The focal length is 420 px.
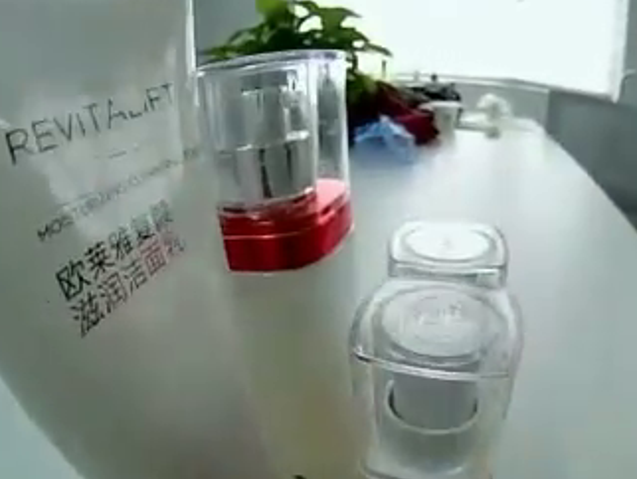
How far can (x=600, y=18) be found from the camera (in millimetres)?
1583

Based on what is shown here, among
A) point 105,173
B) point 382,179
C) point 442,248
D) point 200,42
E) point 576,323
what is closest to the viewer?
point 105,173

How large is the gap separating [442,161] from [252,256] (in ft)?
2.269

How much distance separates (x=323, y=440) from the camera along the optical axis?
113 mm

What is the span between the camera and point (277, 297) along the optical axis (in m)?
0.094

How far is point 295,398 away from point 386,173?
1.910 feet

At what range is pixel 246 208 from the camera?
0.310 ft

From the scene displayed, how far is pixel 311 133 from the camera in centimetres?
10.0

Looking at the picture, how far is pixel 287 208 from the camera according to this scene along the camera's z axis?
97 millimetres

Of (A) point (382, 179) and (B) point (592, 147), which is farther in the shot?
(B) point (592, 147)

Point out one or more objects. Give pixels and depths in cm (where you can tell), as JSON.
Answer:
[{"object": "white table", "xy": [624, 390], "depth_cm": 18.5}, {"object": "large white tube", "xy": [80, 234], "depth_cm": 4.5}, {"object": "red-collared pump bottle", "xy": [272, 175], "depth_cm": 9.5}, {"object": "small clear-capped bottle", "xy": [428, 424]}]

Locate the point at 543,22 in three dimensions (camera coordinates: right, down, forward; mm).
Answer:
(1022, -1184, 1716)

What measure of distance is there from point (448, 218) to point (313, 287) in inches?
15.19

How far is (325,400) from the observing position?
0.109 meters

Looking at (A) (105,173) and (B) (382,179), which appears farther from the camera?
(B) (382,179)

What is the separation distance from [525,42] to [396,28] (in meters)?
0.645

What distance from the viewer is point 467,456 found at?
0.210ft

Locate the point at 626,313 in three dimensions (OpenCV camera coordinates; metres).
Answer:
(0.234, 0.046, 0.256)
